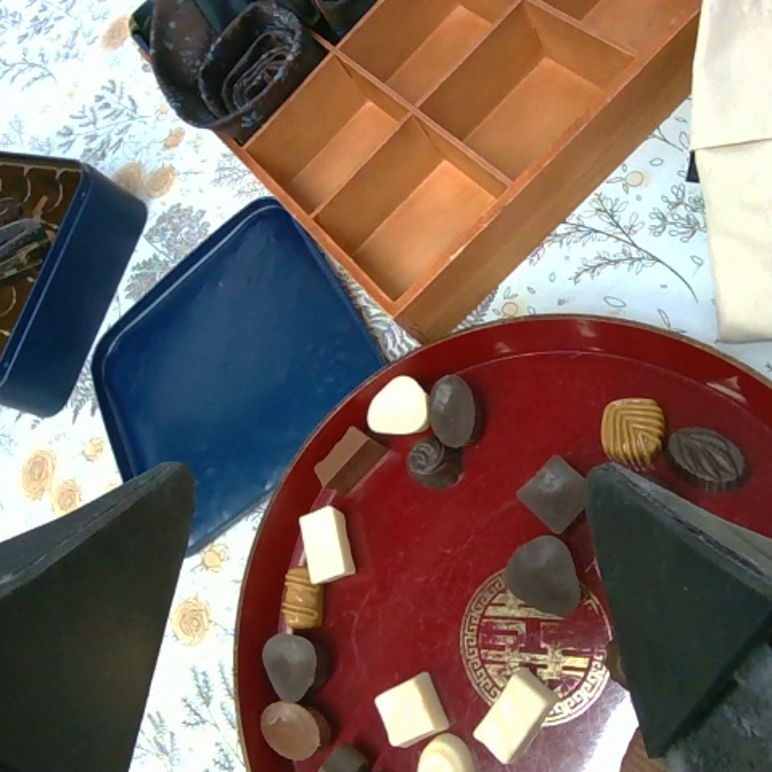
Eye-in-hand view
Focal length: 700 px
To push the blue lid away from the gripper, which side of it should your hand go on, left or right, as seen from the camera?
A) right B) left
A) right

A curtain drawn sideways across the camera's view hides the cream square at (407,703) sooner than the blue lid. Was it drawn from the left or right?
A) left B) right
B) right

